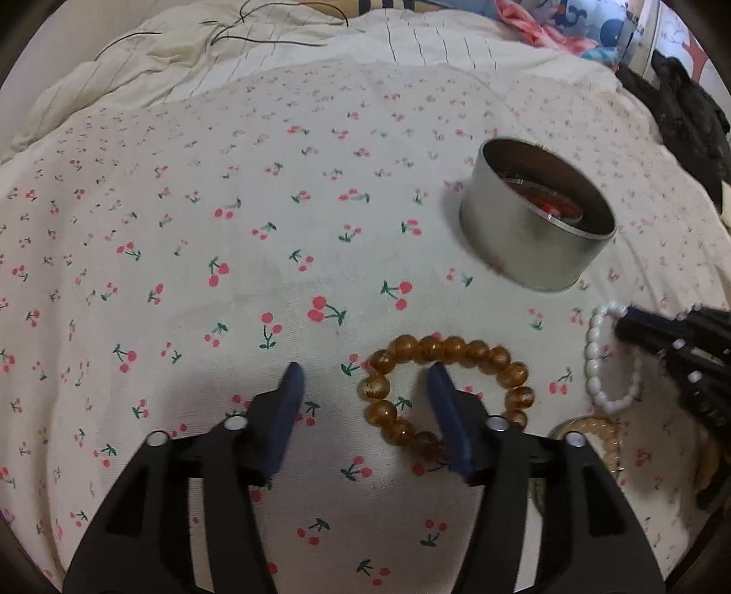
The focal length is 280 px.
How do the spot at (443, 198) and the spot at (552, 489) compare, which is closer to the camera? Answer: the spot at (552, 489)
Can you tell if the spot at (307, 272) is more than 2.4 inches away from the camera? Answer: yes
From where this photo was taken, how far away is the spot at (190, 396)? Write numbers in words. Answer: four inches
